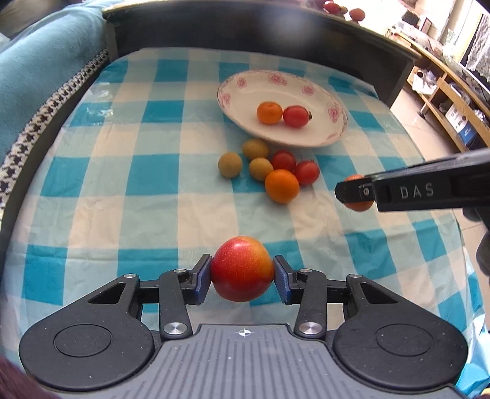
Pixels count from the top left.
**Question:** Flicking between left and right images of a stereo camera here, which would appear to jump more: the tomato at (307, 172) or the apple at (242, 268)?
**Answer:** the apple

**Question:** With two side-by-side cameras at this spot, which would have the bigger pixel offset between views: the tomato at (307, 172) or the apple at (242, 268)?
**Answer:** the apple

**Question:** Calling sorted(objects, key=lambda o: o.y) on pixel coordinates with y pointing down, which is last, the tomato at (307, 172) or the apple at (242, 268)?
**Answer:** the apple

